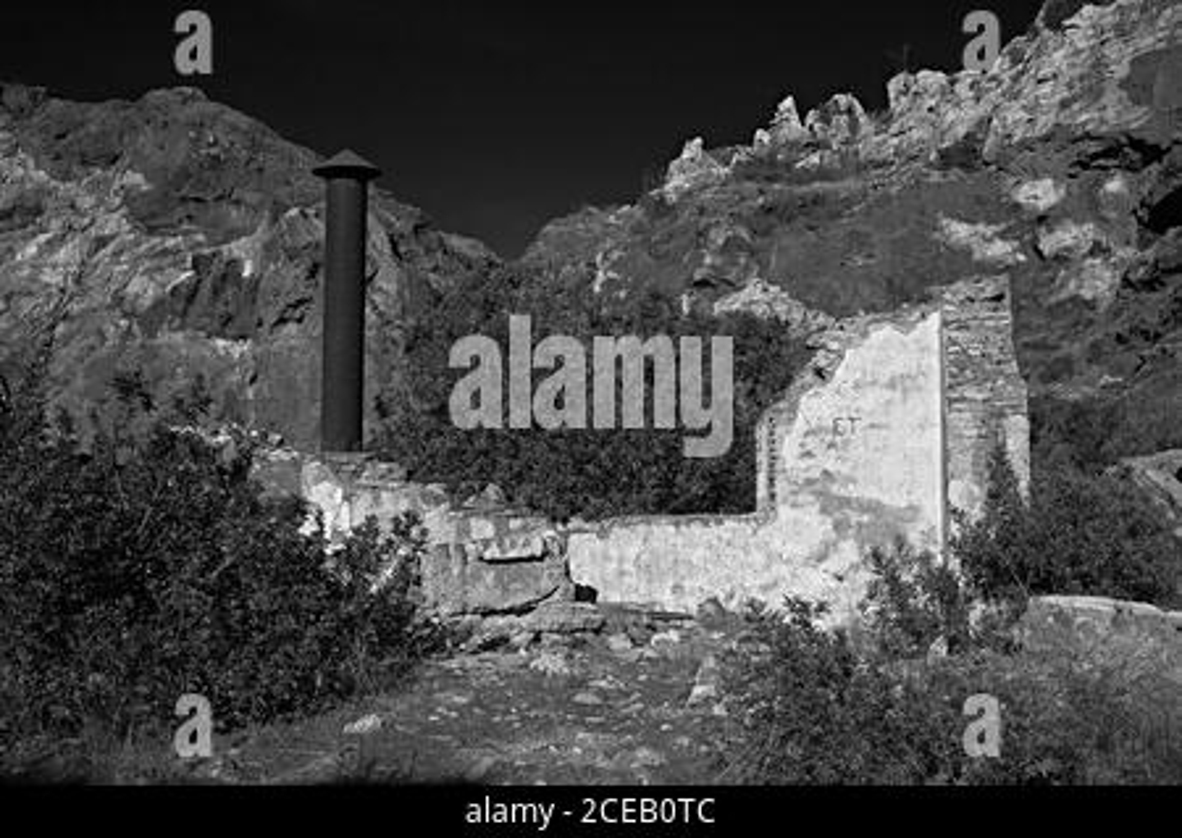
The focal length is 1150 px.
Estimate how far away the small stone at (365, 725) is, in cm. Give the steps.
Edges: (343, 729), (382, 721)
Physical size ≈ 21.3 cm
Apparent size = √((382 - 343)² + (729 - 721)²) = 40 px
Depth = focal length × physical size / apparent size = 1150 × 21.3 / 40 = 612.4 cm
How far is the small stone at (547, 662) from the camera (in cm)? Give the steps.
Edges: (529, 664), (569, 664)
Physical size ≈ 26.4 cm
Apparent size = 569 - 529 = 40 px
Depth = focal length × physical size / apparent size = 1150 × 26.4 / 40 = 759.0 cm
